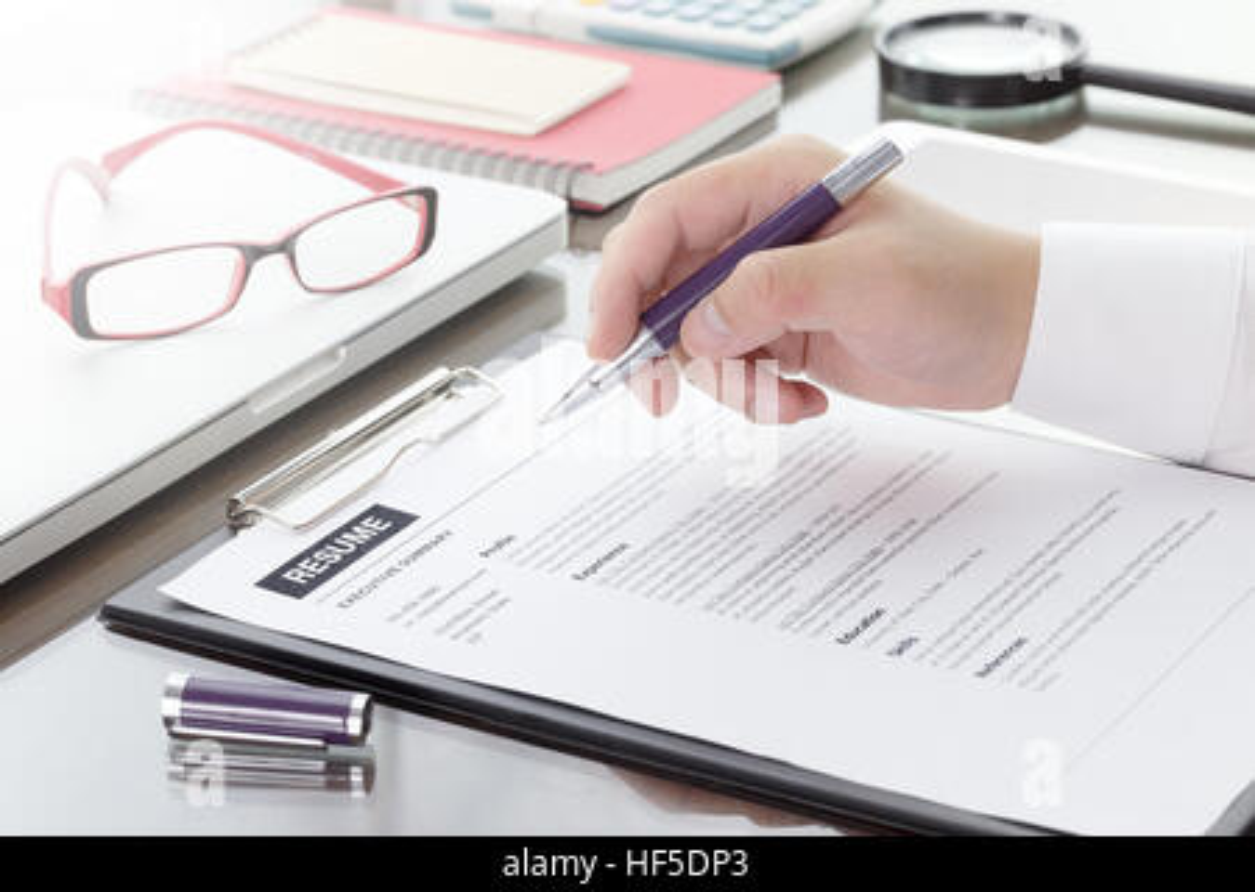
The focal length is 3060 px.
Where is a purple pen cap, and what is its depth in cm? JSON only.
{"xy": [263, 712], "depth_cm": 77.8}
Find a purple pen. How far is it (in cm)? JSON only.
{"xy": [726, 266], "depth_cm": 87.8}
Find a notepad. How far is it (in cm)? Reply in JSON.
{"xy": [539, 160], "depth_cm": 109.1}
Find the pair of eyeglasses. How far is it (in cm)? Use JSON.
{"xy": [230, 266], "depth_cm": 97.8}
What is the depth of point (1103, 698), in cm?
77.1
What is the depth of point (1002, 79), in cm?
114.9
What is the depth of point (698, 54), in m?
1.23
